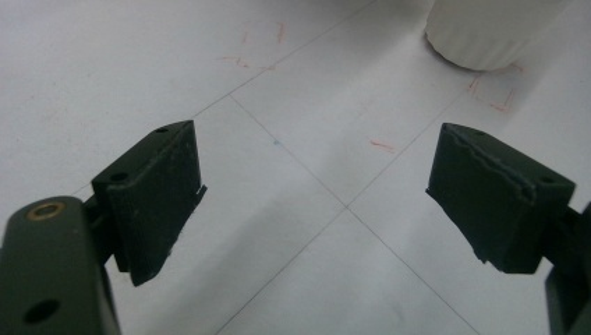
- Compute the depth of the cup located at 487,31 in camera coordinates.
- roughly 6.6 inches
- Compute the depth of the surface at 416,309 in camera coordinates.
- roughly 5.1 inches
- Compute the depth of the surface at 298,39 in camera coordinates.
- roughly 7.8 inches
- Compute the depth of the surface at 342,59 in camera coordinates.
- roughly 7.6 inches
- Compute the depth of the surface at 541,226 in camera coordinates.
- roughly 2.6 inches
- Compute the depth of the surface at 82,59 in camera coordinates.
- roughly 7.1 inches
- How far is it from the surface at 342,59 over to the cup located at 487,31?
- roughly 3.2 inches
